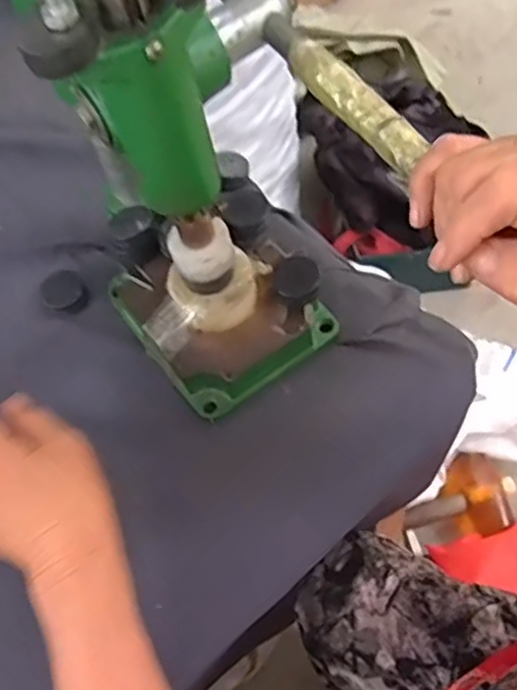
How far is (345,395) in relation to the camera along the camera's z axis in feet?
1.54

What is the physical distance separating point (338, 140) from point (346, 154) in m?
0.03

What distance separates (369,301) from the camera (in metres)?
0.49

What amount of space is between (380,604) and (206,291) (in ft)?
0.80

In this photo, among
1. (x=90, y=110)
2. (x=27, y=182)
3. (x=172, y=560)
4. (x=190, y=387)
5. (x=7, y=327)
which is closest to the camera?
(x=90, y=110)

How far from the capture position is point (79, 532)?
0.35 metres

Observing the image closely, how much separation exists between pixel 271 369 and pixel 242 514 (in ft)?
0.34

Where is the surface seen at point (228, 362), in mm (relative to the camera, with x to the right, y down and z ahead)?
(-20, 14, 455)

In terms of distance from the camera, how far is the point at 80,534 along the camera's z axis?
349 millimetres

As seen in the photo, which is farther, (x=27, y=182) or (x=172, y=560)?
(x=27, y=182)

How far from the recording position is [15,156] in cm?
60.2

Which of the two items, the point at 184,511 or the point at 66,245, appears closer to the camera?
the point at 184,511

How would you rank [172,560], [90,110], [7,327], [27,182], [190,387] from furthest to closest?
[27,182] → [7,327] → [190,387] → [172,560] → [90,110]

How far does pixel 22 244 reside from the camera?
56.7 cm

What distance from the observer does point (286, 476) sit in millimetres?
459

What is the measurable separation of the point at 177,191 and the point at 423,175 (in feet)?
0.45

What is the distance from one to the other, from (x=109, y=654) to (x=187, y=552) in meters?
0.10

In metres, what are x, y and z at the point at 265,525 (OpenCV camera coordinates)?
(0.005, 0.124, 0.445)

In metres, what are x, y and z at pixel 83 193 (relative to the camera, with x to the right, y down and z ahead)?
(-0.139, -0.116, 0.572)

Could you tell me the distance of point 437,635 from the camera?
1.438ft

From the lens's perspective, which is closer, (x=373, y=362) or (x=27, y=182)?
(x=373, y=362)

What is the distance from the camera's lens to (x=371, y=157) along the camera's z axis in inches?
36.56

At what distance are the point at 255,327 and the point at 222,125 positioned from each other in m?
0.49
